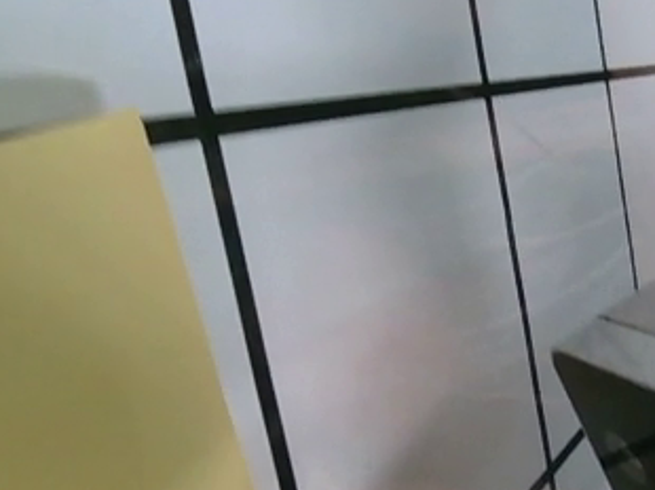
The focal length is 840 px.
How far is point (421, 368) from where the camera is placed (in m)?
0.17

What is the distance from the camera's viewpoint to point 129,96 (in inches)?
4.46

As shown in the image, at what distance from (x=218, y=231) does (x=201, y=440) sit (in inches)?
1.19

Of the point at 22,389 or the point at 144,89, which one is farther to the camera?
the point at 144,89

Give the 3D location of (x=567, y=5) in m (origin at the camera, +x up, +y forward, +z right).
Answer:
(0.074, 0.259, 0.074)

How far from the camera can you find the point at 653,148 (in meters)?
0.33

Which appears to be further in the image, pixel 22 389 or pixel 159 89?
pixel 159 89

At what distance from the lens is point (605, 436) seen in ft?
0.45

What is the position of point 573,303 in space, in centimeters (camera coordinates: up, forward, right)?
(-1.7, 24.0, 7.2)

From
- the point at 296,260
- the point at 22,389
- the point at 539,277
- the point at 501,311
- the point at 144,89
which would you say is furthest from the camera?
the point at 539,277

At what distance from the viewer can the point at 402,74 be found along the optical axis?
172mm

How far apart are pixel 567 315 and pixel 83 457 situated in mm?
167

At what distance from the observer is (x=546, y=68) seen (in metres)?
0.24

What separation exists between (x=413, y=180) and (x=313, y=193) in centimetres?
3.4

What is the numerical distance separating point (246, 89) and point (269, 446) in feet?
0.18

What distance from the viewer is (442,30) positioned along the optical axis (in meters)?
0.19

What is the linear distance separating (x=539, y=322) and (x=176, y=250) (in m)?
0.13

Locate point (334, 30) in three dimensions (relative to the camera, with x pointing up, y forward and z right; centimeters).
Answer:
(3.9, 15.4, 0.2)

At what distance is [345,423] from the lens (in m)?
0.14

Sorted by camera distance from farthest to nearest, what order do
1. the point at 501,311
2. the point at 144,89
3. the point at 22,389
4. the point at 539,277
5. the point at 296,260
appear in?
the point at 539,277 → the point at 501,311 → the point at 296,260 → the point at 144,89 → the point at 22,389

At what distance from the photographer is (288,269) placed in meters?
0.14

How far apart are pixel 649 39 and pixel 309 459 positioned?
0.880ft

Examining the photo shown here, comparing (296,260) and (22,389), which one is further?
(296,260)
